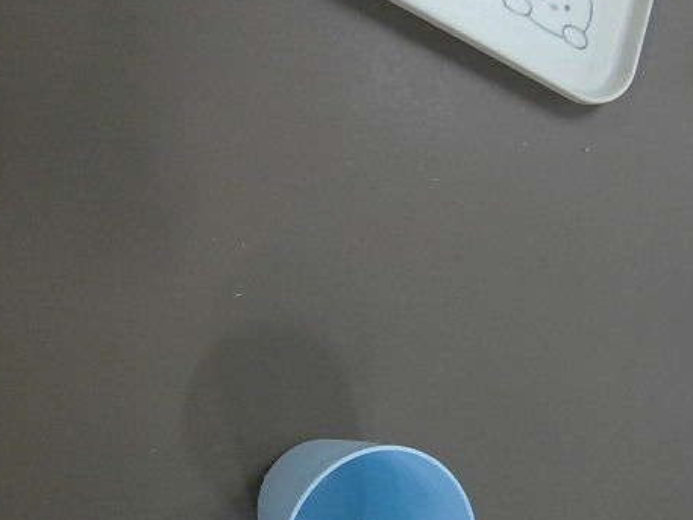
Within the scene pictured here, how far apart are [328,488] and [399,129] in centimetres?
17.9

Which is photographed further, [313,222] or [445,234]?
[445,234]

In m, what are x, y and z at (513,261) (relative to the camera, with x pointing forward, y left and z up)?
(0.377, -0.090, -0.001)

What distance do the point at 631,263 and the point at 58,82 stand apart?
315 millimetres

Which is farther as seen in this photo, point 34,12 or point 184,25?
point 184,25

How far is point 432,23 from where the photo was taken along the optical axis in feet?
1.19

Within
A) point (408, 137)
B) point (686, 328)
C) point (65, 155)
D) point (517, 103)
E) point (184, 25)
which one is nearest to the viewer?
point (65, 155)

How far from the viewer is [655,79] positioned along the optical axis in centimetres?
42.1

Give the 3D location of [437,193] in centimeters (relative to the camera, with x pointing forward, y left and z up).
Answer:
(36.5, -4.7, 3.5)

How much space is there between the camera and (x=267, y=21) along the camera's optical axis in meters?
0.34

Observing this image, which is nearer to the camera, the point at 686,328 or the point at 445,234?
the point at 445,234

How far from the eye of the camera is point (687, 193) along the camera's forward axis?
1.388 ft

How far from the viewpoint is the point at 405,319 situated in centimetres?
35.3

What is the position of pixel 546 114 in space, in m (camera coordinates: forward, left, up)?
(0.392, -0.113, 0.082)

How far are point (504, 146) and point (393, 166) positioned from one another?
68 millimetres

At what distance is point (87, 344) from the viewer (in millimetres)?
304

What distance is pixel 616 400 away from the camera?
0.39 meters

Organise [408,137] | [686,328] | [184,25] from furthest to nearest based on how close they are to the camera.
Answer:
[686,328] → [408,137] → [184,25]

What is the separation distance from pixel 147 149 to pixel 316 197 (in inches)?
3.12

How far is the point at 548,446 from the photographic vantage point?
0.38 metres

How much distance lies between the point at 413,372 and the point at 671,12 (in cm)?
28.3

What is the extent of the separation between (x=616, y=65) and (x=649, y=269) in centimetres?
12.2

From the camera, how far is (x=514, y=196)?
381 millimetres
